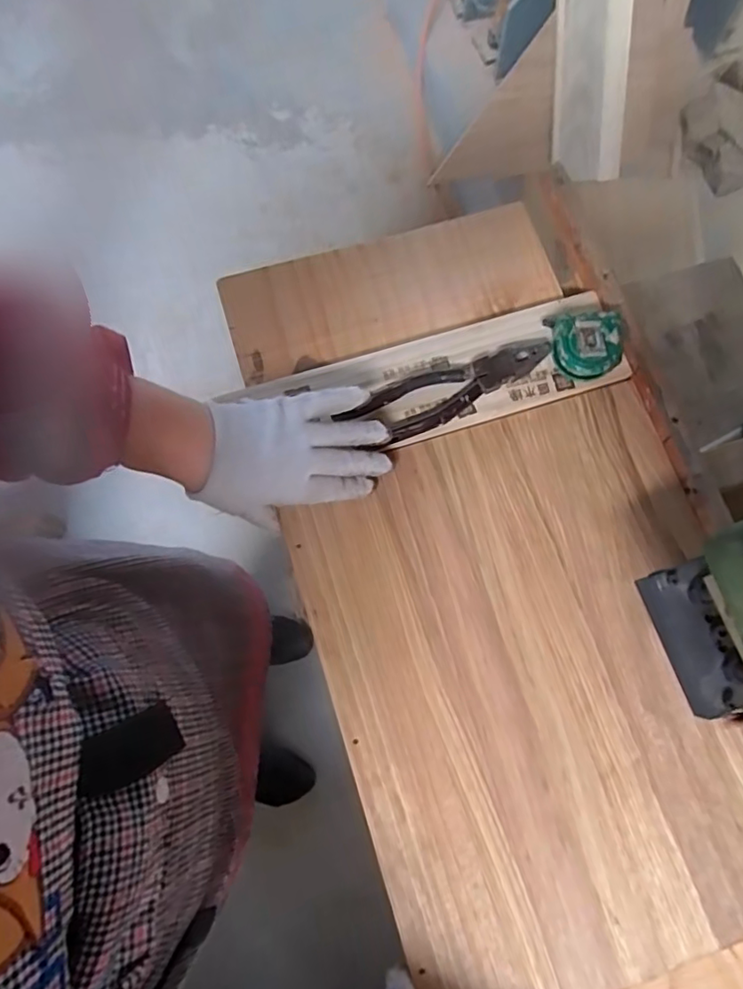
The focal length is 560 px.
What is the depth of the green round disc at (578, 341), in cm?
49.7
